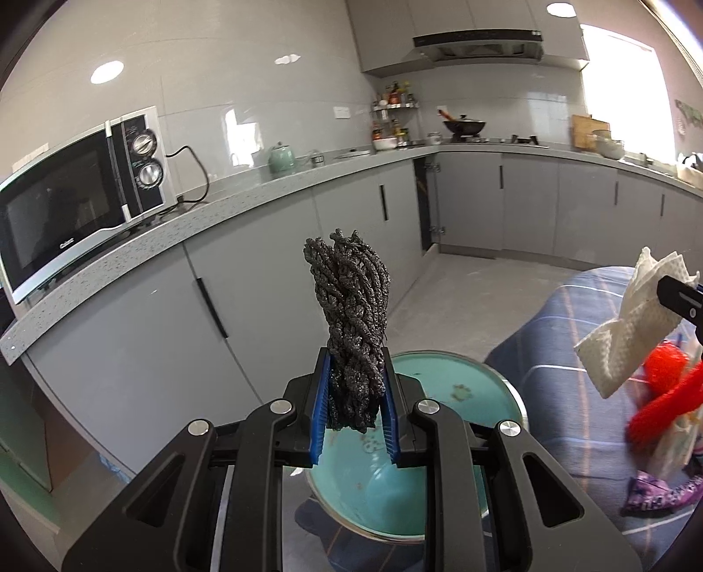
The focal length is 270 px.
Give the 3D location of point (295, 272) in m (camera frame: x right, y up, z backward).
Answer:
(-0.147, 0.043, -0.695)

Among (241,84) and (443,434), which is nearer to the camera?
(443,434)

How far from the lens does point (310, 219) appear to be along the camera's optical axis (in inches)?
27.85

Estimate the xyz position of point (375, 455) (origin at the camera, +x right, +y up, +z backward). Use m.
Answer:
(0.036, -0.252, -0.355)

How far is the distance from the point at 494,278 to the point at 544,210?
56.5 cm

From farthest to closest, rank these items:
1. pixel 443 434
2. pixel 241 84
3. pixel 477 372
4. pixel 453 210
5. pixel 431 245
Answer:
pixel 431 245 > pixel 453 210 > pixel 241 84 > pixel 477 372 > pixel 443 434

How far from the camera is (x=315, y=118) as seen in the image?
1382 millimetres

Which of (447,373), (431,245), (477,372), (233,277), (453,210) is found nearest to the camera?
(477,372)

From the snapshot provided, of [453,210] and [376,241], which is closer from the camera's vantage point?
[376,241]

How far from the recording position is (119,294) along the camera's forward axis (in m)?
0.328

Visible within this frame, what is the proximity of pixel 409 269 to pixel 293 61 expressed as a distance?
4.554ft

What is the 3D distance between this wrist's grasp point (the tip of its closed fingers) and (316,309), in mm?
669

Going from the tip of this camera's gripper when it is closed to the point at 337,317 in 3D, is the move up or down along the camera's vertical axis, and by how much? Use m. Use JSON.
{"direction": "up", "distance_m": 0.022}

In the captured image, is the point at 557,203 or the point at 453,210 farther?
the point at 453,210

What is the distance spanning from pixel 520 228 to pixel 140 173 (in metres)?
1.882

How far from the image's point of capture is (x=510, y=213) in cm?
147.0

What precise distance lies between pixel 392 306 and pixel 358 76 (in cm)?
175.4

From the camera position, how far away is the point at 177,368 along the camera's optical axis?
43.9 centimetres

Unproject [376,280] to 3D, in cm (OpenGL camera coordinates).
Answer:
(1.2, 0.4, -13.8)

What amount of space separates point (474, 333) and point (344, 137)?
4.775 ft

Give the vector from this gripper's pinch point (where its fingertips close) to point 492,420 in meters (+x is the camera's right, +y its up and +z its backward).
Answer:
(0.161, -0.116, -0.124)

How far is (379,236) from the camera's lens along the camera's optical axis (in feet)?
3.446

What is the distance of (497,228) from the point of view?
1569 millimetres

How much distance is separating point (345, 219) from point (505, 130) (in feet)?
5.726

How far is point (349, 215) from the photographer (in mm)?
858

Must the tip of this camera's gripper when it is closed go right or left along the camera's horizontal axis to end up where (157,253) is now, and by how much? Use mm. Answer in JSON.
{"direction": "left", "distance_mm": 328}

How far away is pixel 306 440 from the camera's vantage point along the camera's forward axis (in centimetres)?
6.6
